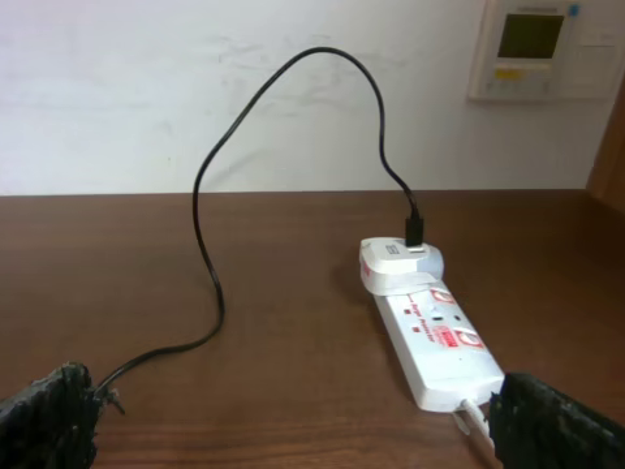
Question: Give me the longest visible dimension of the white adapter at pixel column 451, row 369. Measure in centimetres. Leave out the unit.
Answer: 15.0

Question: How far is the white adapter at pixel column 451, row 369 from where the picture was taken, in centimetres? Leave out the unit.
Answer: 29.6

